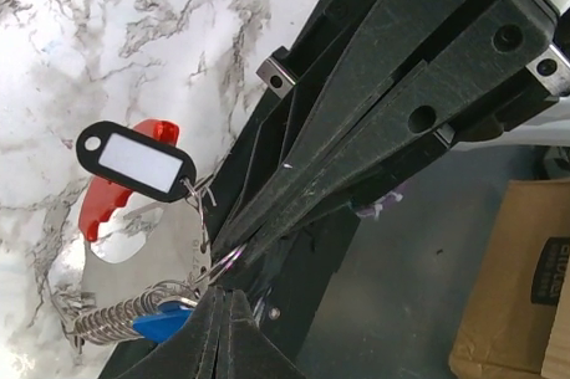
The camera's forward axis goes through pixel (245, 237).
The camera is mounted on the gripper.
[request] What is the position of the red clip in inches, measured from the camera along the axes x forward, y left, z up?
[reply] [10.4, 3.0, 0.9]
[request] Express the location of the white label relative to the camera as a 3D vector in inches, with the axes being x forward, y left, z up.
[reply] [7.5, 1.7, 1.2]
